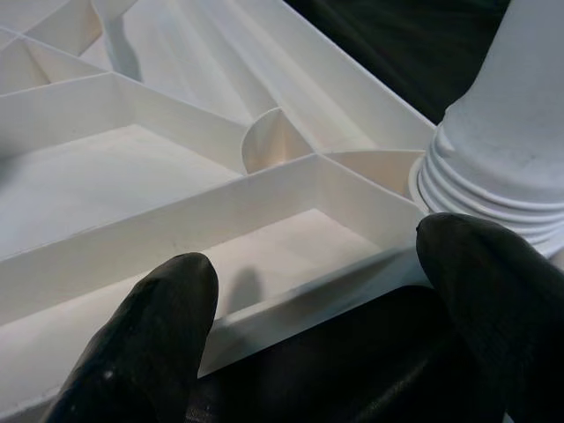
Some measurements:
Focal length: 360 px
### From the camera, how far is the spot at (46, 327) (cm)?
About 13.5 centimeters.

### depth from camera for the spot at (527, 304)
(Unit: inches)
It's about 2.4 inches away.

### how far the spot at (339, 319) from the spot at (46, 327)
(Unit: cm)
Looks like 11.1 centimeters.

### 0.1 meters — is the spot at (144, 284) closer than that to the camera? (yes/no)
yes

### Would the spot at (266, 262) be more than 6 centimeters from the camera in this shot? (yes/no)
yes

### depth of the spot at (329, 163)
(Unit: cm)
The spot at (329, 163) sits about 15.9 centimeters away.

